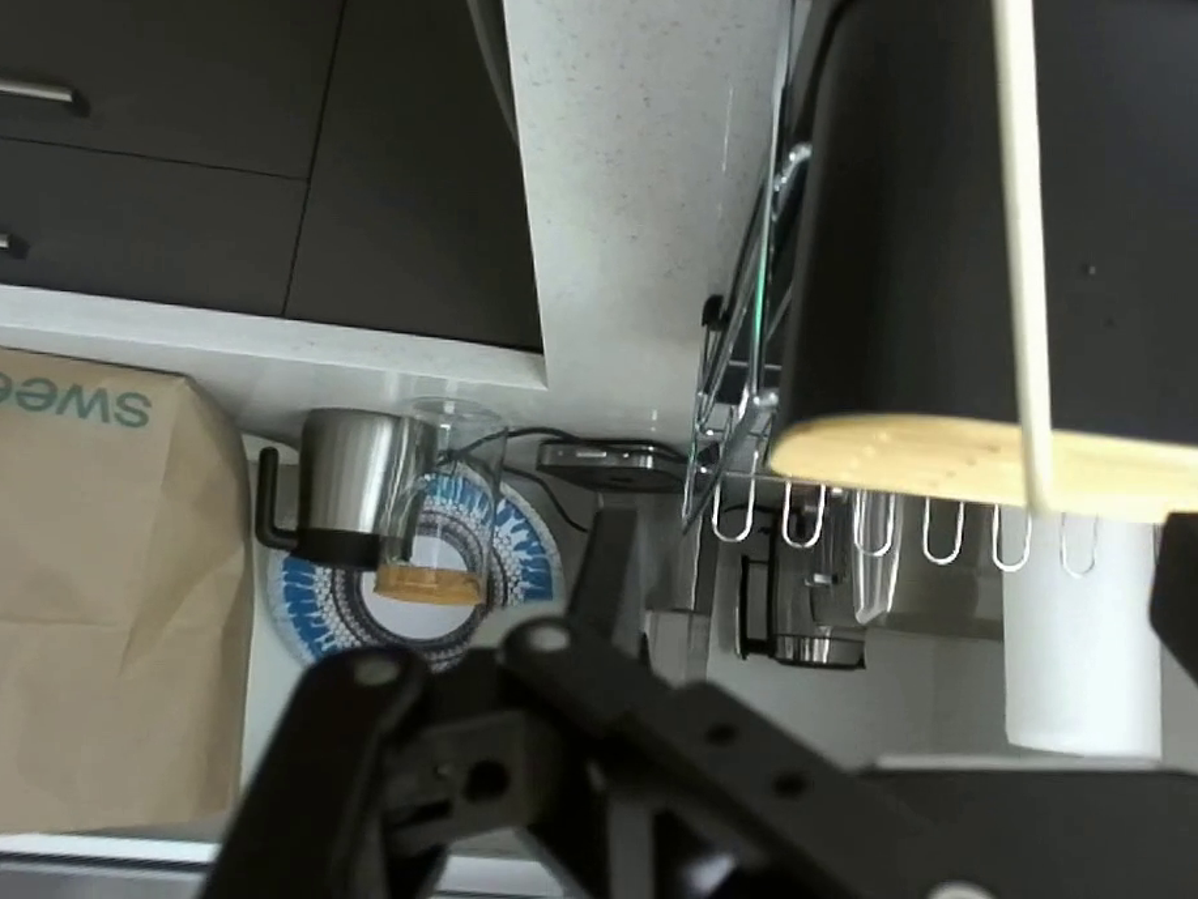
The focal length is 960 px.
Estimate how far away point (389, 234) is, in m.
1.000
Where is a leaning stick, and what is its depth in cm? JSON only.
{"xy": [1022, 220], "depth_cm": 14.2}
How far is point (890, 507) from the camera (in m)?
1.028
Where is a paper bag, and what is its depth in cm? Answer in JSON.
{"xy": [54, 613], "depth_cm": 97.9}
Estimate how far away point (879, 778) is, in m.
0.091
